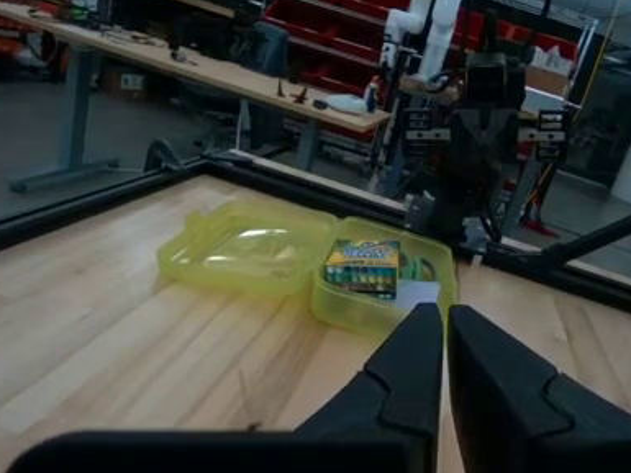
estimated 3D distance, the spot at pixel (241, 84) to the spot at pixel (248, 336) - 196.5 centimetres
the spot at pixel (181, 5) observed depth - 381.8 centimetres
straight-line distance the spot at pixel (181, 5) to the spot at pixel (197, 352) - 387.0 centimetres
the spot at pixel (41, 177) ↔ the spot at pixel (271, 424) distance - 272.0 centimetres
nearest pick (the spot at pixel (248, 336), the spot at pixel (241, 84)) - The spot at pixel (248, 336)
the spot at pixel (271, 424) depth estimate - 36.5 centimetres
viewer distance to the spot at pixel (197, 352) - 42.2 centimetres
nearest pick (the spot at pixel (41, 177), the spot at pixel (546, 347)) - The spot at pixel (546, 347)
